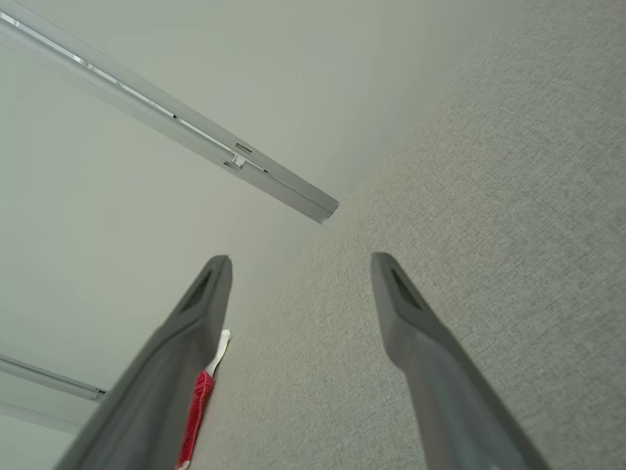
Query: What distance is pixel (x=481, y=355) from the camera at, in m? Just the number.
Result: 0.195
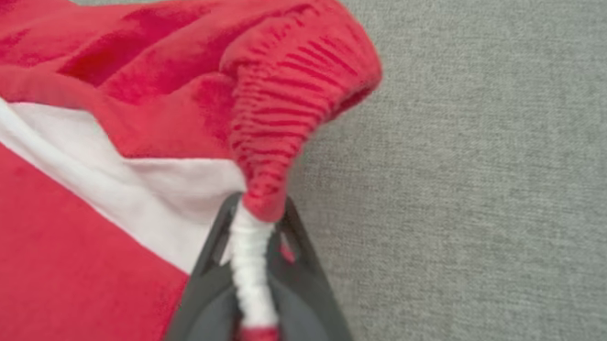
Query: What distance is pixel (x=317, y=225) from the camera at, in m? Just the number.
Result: 0.158
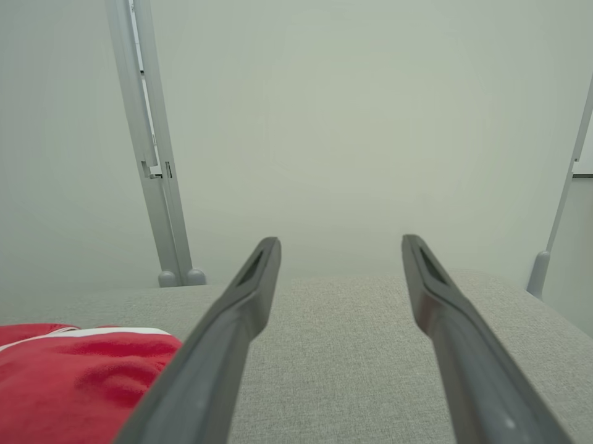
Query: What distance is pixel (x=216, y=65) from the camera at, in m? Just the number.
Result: 0.621
